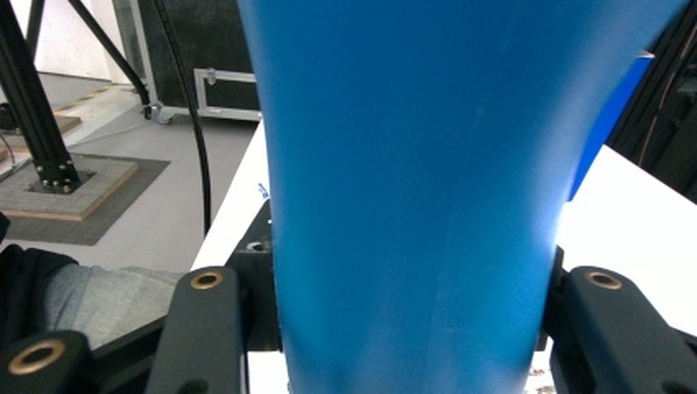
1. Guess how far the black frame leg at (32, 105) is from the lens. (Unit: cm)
The camera is 122.1 centimetres from the black frame leg at (32, 105).
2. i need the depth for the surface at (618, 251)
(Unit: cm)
33.7 centimetres or so.
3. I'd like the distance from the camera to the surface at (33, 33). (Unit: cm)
I'd say 174.9 centimetres.
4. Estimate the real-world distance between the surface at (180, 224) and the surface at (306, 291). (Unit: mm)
Around 1445 millimetres.
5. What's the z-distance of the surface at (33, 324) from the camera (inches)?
Somewhere near 12.6 inches.
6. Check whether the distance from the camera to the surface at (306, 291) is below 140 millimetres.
Yes.
